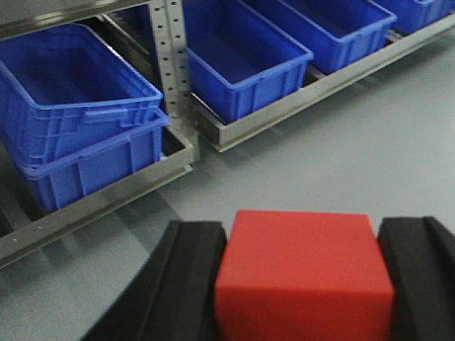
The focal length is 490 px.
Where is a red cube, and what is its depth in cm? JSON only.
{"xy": [305, 294], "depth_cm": 9.1}
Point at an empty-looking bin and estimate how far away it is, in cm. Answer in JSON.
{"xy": [341, 26], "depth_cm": 205.9}
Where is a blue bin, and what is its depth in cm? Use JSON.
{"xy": [246, 63], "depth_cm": 176.9}
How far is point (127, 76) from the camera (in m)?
1.315
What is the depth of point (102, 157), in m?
1.200
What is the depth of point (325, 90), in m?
1.792
